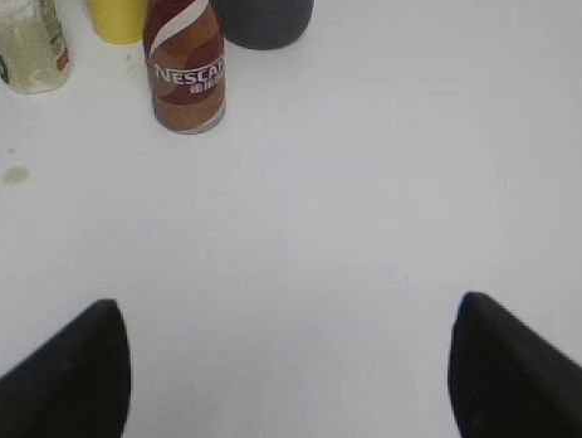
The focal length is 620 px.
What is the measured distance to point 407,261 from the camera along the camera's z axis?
1.350 ft

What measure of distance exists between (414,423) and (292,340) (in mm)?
84

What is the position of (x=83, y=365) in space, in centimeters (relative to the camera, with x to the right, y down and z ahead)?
(-3.2, 2.3, 9.6)

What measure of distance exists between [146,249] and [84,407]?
1.037 feet

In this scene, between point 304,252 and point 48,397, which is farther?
point 304,252

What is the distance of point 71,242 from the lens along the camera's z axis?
40.8cm

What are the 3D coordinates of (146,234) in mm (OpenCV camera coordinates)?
(-96, 10, 414)

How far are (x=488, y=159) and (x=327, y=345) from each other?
20.4cm

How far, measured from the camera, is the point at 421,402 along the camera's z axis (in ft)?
1.16

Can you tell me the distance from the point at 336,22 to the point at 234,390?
0.36m

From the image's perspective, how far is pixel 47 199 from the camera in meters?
0.43

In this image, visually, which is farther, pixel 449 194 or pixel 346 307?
pixel 449 194

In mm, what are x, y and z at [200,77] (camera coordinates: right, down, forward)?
(-62, -98, 426)

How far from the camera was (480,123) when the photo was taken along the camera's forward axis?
19.48 inches

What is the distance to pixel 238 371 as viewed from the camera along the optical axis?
0.36m

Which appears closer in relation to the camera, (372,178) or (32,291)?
(32,291)

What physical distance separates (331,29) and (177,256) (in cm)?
27.4

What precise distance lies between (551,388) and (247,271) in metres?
0.32

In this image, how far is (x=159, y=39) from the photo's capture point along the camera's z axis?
15.90 inches

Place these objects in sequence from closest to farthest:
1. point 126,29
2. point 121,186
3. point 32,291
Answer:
point 32,291 → point 121,186 → point 126,29

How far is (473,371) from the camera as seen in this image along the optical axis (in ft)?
0.35

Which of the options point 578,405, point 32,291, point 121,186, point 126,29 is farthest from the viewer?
point 126,29

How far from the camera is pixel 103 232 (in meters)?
0.41
